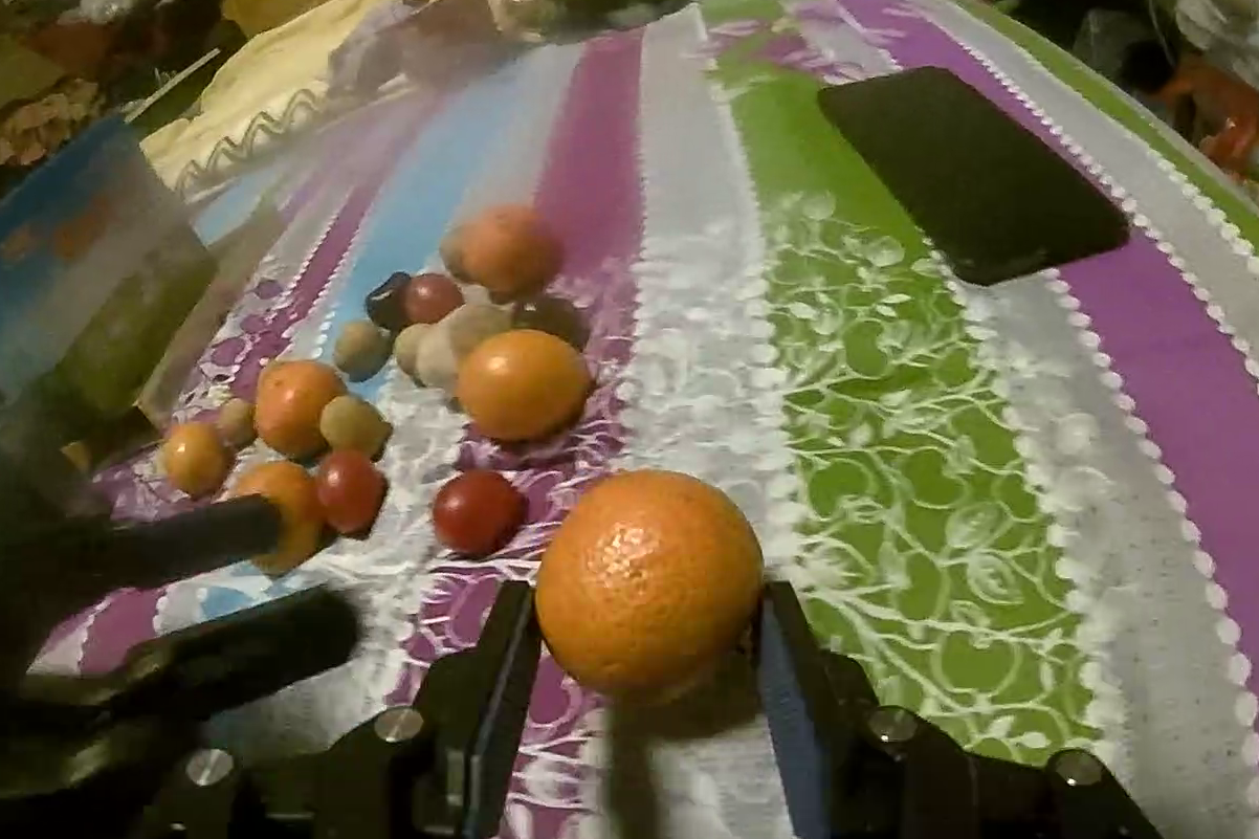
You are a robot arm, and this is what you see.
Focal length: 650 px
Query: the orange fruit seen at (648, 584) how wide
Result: Just about 0.037m.
